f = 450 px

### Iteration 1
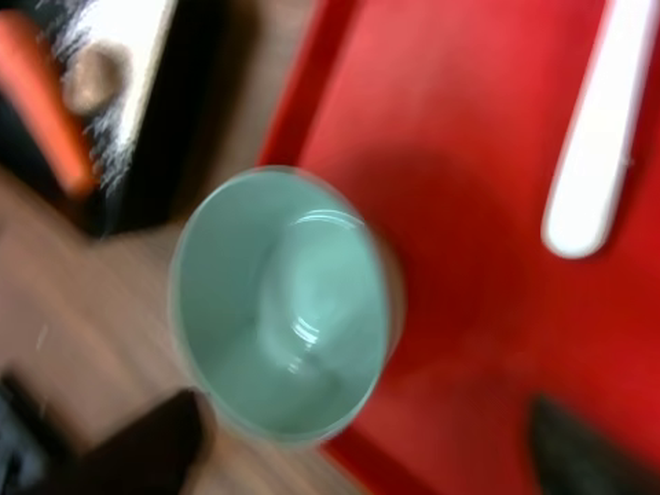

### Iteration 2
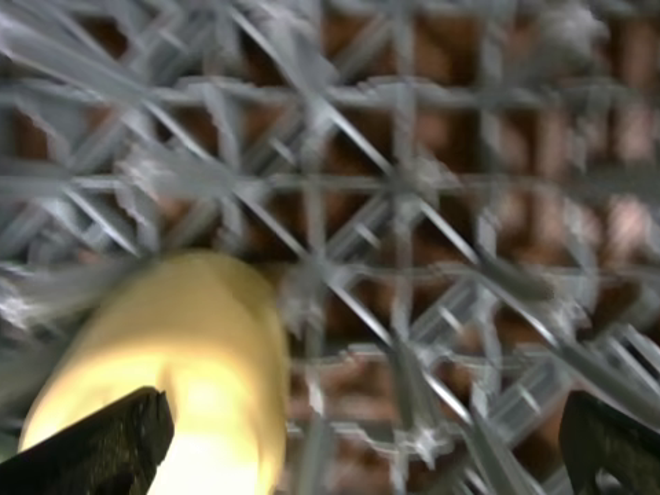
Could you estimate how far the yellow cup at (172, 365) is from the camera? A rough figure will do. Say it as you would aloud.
Thirteen centimetres
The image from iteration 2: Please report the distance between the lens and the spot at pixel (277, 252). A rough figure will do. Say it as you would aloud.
Twenty centimetres
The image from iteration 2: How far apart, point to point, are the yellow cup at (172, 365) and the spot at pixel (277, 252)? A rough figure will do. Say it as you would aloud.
Eight centimetres
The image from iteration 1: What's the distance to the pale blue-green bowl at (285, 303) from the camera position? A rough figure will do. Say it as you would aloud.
Twenty-three centimetres
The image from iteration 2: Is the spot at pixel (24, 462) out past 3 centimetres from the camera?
Yes
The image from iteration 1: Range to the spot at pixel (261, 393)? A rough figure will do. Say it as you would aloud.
Twenty centimetres
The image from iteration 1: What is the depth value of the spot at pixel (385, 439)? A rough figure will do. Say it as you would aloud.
Twenty-two centimetres
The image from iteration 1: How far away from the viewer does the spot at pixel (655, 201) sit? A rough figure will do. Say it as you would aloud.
Sixteen centimetres
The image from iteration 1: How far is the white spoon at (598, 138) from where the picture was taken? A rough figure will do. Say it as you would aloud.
Fifteen centimetres
